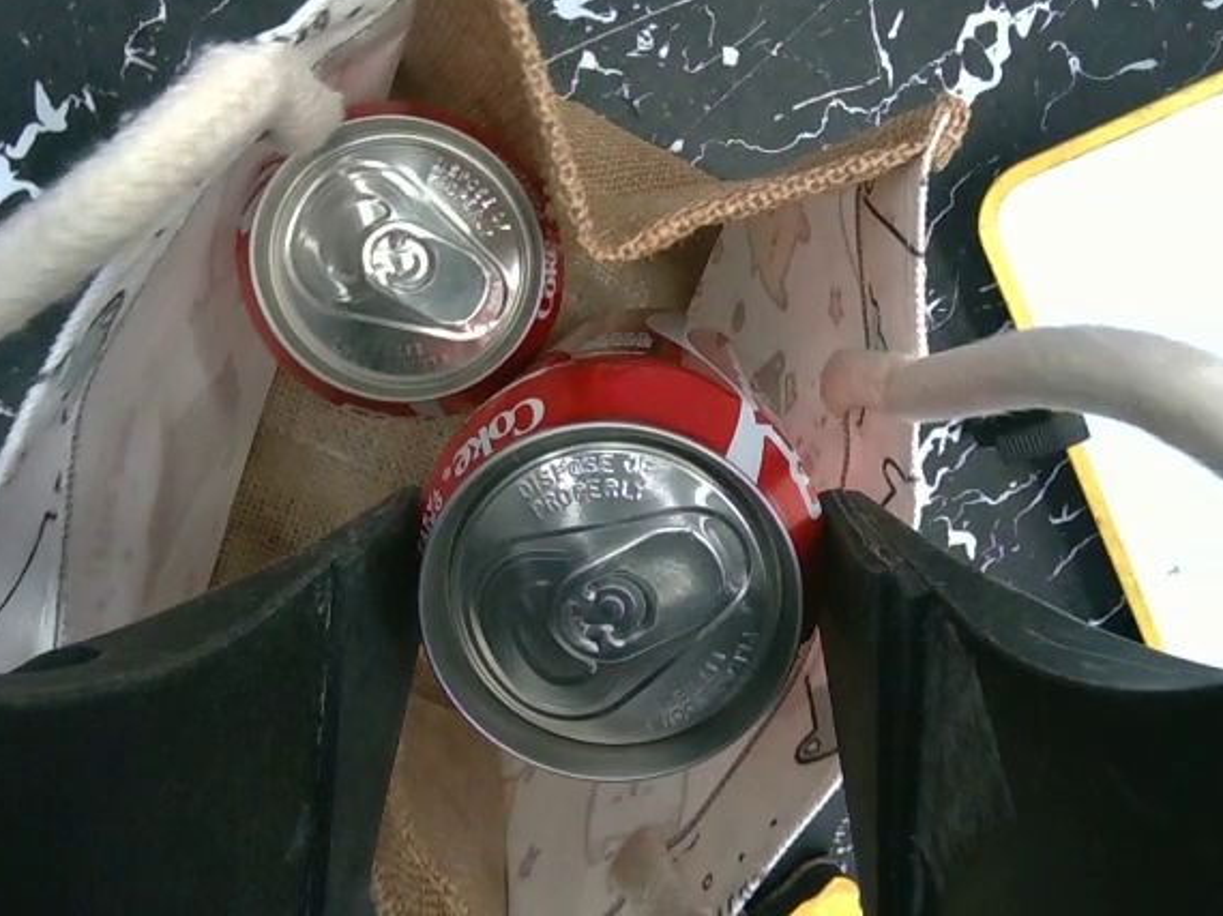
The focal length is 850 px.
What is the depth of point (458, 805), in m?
0.211
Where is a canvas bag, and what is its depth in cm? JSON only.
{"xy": [119, 477], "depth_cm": 16.2}
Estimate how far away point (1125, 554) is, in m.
0.325
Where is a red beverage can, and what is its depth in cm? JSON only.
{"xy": [623, 509], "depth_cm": 11.4}
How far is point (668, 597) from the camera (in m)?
0.116
